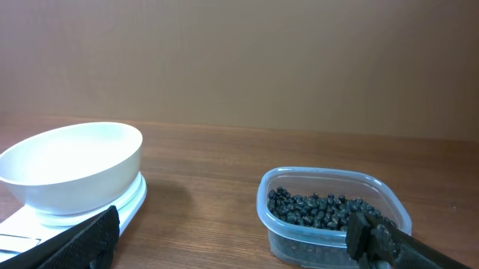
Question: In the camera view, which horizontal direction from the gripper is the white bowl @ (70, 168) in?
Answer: left

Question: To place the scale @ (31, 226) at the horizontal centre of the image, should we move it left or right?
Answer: right

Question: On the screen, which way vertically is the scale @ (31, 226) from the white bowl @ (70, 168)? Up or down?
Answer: down

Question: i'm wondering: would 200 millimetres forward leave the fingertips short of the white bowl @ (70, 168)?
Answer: Yes

